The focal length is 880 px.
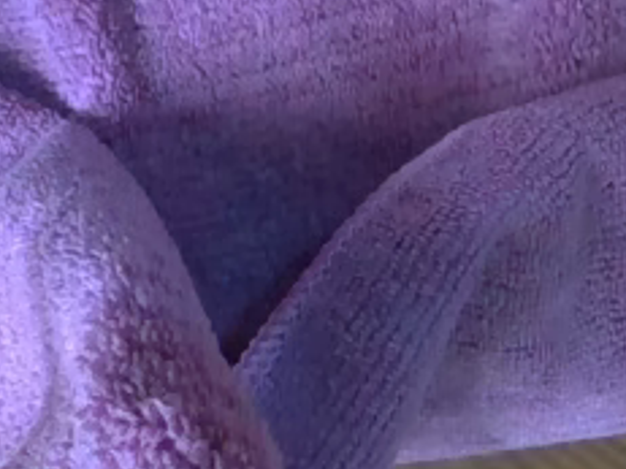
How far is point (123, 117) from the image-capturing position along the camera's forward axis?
188mm

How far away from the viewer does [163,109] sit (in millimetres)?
189

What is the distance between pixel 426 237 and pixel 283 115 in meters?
0.043

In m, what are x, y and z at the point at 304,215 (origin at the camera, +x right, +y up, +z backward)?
(-0.003, 0.004, -0.191)

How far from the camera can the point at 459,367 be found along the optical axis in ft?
0.604

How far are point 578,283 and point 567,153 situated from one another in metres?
0.025

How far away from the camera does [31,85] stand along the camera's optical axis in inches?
7.40

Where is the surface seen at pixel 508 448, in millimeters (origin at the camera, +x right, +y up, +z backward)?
(40, -46, -202)

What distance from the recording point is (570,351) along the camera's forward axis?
0.608 feet

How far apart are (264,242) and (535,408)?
6.4 centimetres

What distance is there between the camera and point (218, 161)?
0.625ft

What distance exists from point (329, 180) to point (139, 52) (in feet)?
0.160

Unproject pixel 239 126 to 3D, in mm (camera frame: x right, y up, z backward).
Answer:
(-16, 23, -189)

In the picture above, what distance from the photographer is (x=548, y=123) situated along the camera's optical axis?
17.8cm

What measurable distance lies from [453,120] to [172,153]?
0.058 meters

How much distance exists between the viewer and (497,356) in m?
0.184

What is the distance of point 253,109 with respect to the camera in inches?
7.41
